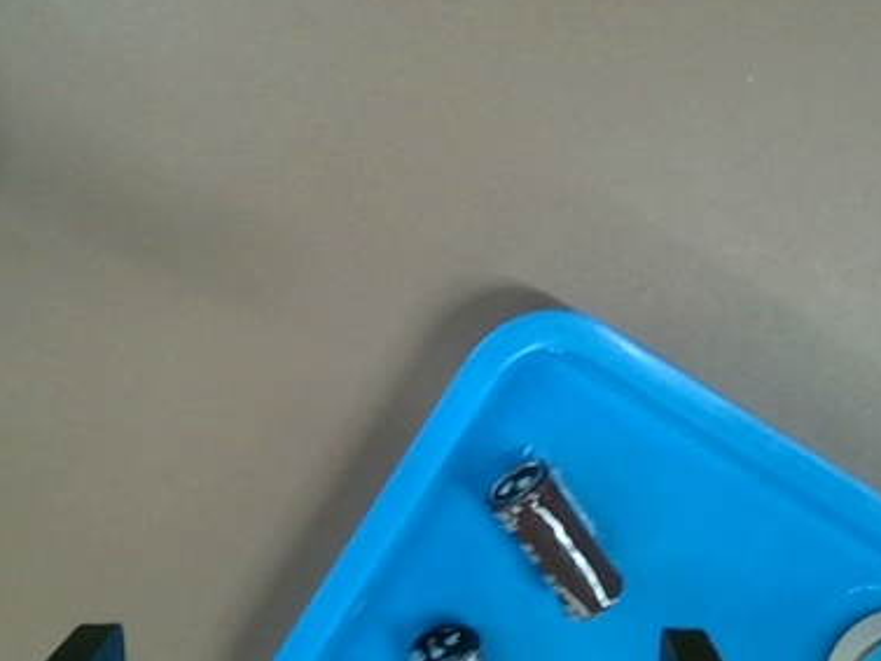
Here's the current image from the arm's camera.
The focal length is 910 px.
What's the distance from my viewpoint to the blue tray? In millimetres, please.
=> 389 mm
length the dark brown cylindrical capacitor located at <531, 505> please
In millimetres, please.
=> 65 mm
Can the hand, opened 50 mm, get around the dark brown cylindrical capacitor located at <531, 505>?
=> yes
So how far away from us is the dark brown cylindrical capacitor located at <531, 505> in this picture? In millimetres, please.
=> 351 mm
